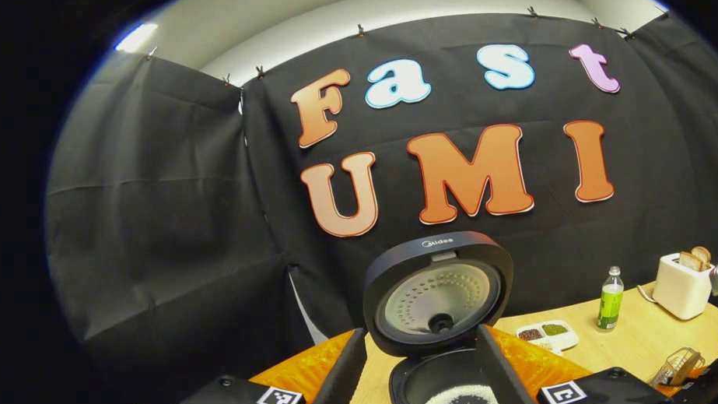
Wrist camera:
**How much is the distance from the spot at 576,152 to the spot at 430,377 (meters)? Round it.**
I'd say 0.77 metres.

**How much is the distance from the spot at 530,349 to the spot at 606,143 (meters)? Round it.**
I'd say 0.82 metres.

**How much is the distance from the spot at 425,148 to the spot at 556,129 (meters)? Round it.**
I'd say 0.42 metres.

**Distance of the spot at 430,377 from the lens (meters)? Round it.**
About 0.31 metres from the camera.

**Please identify which of the spot at 530,349 and the spot at 425,148 is nearest the camera.**
Pretty sure it's the spot at 530,349.

**Which is at less depth: the spot at 606,143 or the spot at 486,364?**
That would be the spot at 486,364.

**Work out how far the spot at 556,129 is from the camera's viewpoint. I need it in meters. Round it.**
Estimated at 0.54 metres.

